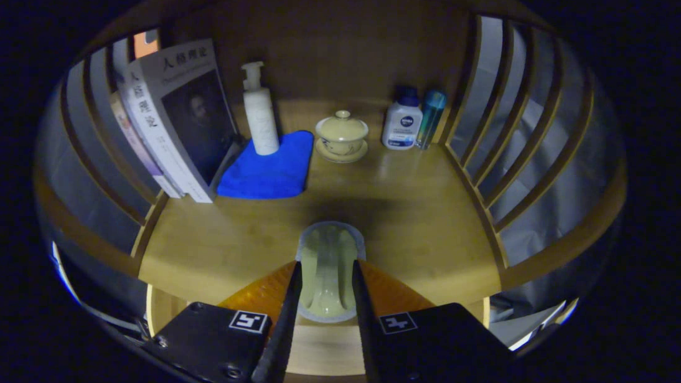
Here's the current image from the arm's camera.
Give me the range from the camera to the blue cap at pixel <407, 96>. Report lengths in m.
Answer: about 0.268 metres
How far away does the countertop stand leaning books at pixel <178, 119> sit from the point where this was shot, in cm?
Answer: about 16.4 centimetres
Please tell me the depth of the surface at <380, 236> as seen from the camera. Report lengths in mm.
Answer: about 238 millimetres
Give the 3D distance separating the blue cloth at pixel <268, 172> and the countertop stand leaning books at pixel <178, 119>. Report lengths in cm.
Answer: about 16.3 centimetres
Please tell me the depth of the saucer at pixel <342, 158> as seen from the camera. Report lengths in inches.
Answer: about 12.4 inches
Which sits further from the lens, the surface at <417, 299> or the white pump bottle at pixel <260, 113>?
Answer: the white pump bottle at pixel <260, 113>
